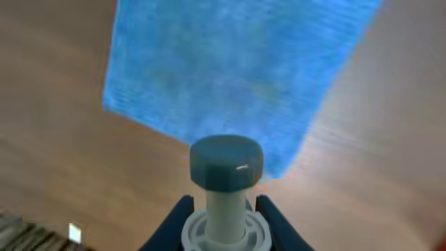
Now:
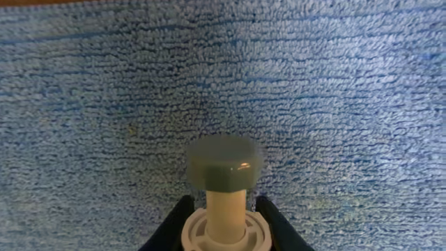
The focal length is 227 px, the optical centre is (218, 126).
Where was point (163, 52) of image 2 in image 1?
out of view
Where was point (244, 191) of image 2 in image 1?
on the gripper
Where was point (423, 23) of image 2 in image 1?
out of view
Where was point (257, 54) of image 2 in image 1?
out of view
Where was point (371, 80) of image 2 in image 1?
out of view
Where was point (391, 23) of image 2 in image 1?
out of view
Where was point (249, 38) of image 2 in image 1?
out of view
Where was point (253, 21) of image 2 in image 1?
out of view
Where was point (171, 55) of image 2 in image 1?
out of view
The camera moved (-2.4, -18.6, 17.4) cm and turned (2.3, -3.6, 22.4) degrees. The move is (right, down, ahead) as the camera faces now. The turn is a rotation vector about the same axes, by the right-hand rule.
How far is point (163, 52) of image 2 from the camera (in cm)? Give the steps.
In image 1: out of view, so can't triangulate
Depth ≈ 9.2 cm
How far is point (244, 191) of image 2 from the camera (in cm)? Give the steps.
In image 1: it moves with the camera, so can't triangulate
Depth ≈ 7.2 cm
